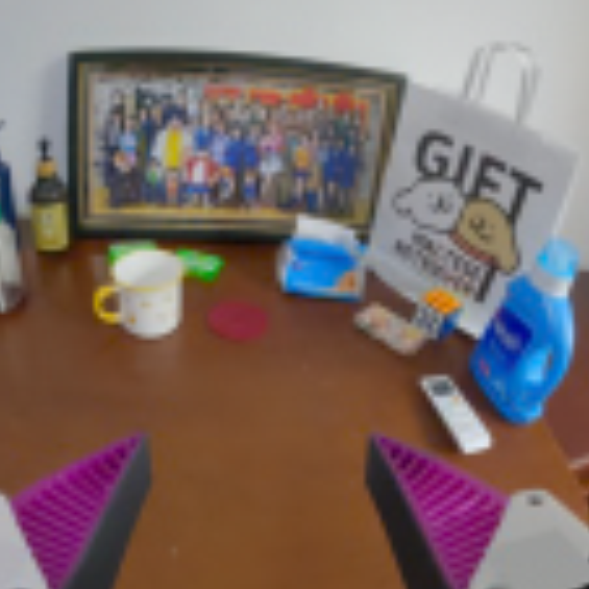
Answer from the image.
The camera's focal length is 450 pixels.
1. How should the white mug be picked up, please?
Gently, by its handle, keeping it upright
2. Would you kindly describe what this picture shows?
A brown table holds a framed group photo, a gift bag, a mug, a tissue pack, a remote, bottles and other small items, with two purple-lined gripper fingers in the foreground.
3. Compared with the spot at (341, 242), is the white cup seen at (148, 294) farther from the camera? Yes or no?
No.
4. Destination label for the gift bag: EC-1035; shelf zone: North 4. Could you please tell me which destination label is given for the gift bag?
EC-1035
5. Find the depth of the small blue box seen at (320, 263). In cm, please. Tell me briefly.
It's 71.9 cm away.
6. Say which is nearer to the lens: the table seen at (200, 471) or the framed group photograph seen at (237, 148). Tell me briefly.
The table is the nearer one.
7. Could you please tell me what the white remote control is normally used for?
Operating a device from a distance
